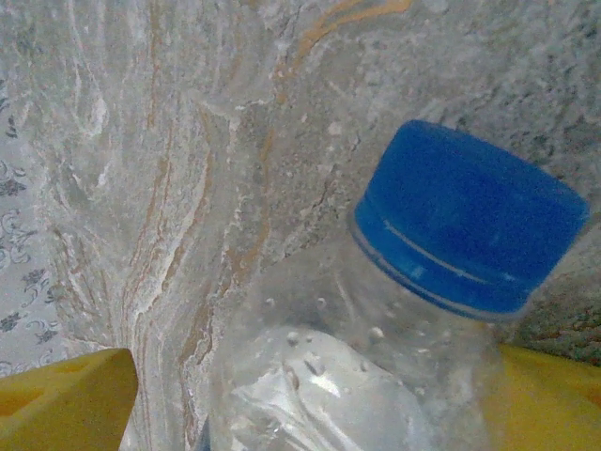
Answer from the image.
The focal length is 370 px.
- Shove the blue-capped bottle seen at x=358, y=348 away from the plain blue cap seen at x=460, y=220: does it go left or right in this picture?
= left
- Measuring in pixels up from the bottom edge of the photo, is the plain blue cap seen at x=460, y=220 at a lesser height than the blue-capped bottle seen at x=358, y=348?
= no
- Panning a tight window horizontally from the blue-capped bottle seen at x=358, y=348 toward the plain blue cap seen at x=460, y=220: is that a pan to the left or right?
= right
